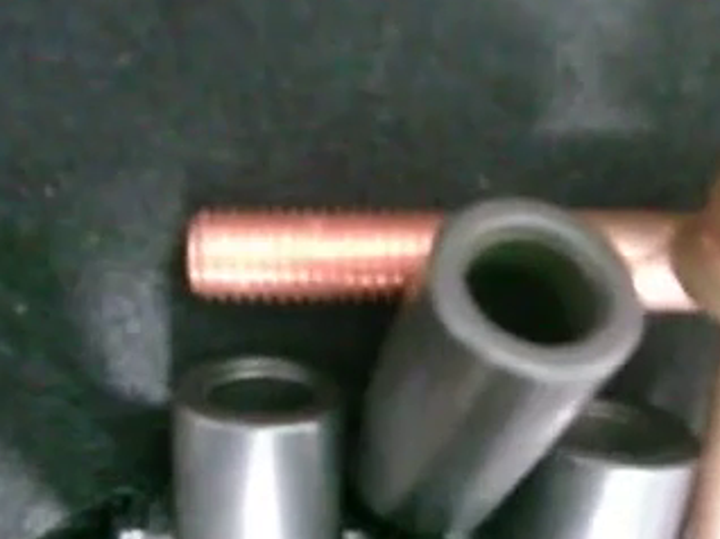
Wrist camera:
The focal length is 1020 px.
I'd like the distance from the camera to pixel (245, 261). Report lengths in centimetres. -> 10.1cm
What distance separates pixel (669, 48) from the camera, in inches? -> 4.0in
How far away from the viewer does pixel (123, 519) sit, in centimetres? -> 11.1cm
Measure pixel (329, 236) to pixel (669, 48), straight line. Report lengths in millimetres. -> 36mm
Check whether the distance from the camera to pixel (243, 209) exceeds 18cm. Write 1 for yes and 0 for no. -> 0
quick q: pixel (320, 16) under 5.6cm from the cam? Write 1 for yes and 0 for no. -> 0
